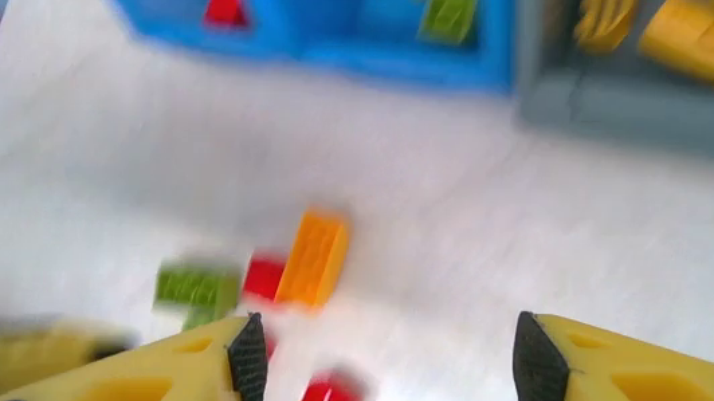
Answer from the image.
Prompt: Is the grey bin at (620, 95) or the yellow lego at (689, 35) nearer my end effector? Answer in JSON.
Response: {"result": "grey bin"}

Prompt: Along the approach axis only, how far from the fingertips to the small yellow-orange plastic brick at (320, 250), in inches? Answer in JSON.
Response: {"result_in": 8.6}

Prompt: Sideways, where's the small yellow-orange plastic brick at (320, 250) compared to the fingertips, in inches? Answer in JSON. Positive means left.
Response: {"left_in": 1.7}

